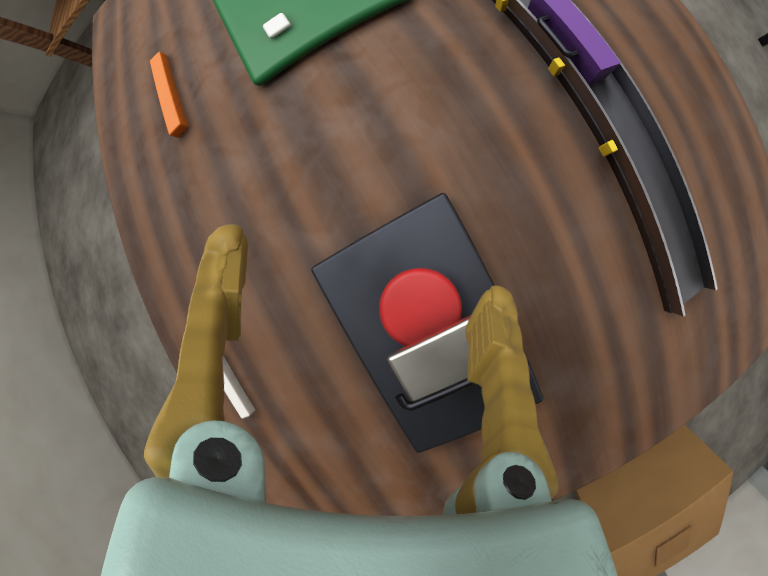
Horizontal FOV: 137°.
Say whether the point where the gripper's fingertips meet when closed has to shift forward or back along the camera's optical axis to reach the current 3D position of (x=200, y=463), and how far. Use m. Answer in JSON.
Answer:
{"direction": "back", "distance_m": 0.091}

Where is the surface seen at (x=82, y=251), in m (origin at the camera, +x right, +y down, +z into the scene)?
(-1.757, -0.213, 1.271)

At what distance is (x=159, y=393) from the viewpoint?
1.261m

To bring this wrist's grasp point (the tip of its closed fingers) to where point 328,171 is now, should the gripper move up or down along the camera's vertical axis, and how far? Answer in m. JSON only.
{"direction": "up", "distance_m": 0.086}

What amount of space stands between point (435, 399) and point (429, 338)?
1.52 inches

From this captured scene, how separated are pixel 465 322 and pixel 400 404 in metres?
0.065

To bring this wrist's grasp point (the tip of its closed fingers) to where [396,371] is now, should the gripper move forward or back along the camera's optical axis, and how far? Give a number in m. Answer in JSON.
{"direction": "forward", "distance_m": 0.055}

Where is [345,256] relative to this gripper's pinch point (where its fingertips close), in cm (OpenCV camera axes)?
(-1.9, -2.0, 8.5)

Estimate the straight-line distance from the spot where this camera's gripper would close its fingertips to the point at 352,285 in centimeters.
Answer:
8.8

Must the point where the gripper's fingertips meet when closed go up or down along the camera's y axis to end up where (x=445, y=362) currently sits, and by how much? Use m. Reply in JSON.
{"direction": "down", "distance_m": 0.046}

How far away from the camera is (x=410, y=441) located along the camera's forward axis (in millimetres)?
233

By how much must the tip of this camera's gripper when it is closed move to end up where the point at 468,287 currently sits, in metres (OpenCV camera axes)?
(0.064, 0.002, 0.073)

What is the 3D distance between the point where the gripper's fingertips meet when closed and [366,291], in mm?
86

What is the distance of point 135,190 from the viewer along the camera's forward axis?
0.888ft

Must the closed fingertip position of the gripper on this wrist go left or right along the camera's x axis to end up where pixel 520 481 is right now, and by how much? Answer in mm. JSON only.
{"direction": "right", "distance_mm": 39}

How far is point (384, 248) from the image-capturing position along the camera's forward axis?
8.45 inches

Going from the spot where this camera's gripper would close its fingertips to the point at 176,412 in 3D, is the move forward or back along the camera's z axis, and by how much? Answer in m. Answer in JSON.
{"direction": "back", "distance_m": 0.082}

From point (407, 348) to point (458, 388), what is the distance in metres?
0.039

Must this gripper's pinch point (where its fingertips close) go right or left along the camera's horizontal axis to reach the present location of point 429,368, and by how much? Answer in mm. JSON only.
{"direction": "right", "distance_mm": 35}

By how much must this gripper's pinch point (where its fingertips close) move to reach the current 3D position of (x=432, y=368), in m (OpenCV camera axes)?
(0.037, 0.050, 0.050)
